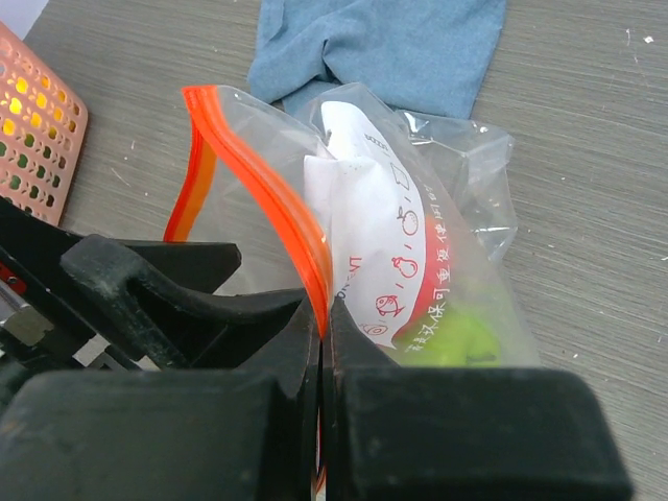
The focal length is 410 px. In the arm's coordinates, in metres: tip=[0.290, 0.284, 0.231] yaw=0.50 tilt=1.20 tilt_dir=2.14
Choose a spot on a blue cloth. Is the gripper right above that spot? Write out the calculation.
Blue cloth: at (421, 52)
Spot straight below the gripper: (322, 304)
Offset right in the picture ≈ 0.059 m
Offset up in the picture ≈ 0.281 m
Picture right, in the arm's axes = (cos(yaw), sin(yaw)) = (cos(0.50), sin(0.50)) = (0.878, 0.479)
Picture up, in the arm's axes = (-sin(yaw), cos(yaw)) = (-0.479, 0.878)
Move = offset right · picture right + offset up · picture up = 0.059 · (0.878, 0.479) + 0.281 · (-0.479, 0.878) = (-0.083, 0.275) m
New position = tip + move = (0.290, 0.284) + (-0.083, 0.275) = (0.207, 0.559) m
Length of the move = √((-0.083)² + 0.275²) = 0.287 m
Lined up (within 0.02 m)? 0.287 ≥ 0.02, so no
